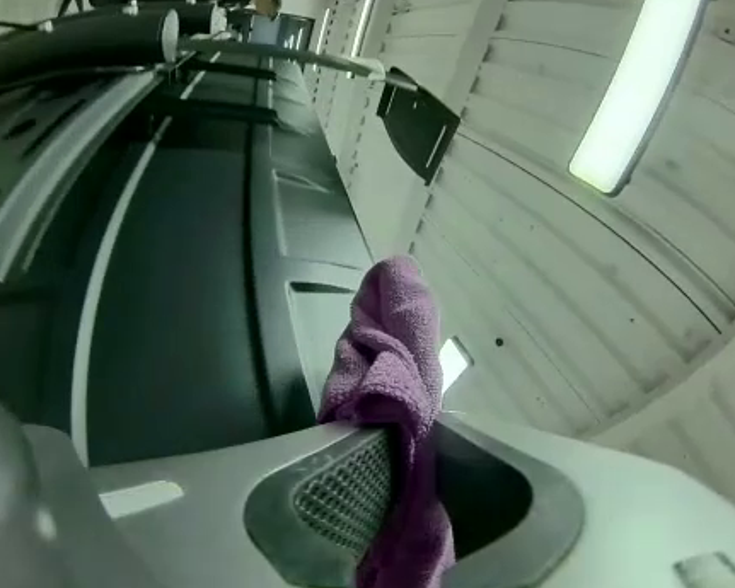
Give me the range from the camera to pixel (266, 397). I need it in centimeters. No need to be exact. 15 cm
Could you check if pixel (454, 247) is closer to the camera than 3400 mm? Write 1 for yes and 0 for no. 1
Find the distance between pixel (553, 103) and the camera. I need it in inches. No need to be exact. 36 in
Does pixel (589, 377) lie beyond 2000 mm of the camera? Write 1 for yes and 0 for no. 0
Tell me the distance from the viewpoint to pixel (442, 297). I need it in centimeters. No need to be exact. 203 cm
